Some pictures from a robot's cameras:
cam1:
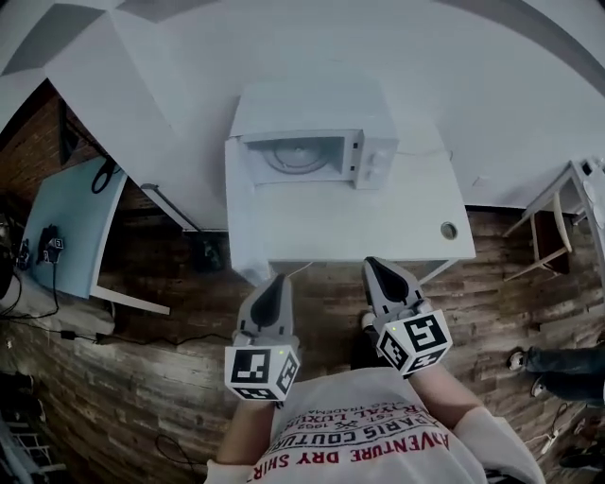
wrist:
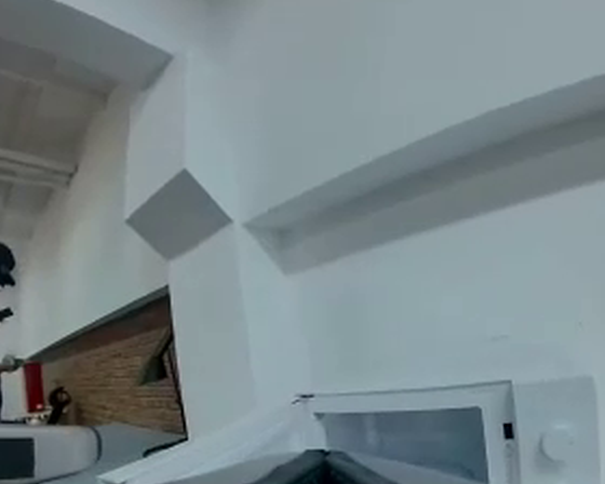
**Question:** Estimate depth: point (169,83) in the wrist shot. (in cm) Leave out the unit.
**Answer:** 105.9

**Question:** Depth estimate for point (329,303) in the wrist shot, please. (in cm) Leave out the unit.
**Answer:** 91.7

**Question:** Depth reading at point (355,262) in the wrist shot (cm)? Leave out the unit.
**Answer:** 88.6

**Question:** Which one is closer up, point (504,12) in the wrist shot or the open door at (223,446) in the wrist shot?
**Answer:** open door at (223,446) in the wrist shot

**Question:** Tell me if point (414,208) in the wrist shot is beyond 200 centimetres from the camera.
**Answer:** Nope.

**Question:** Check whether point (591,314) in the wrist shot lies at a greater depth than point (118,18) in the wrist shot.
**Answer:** Nope.

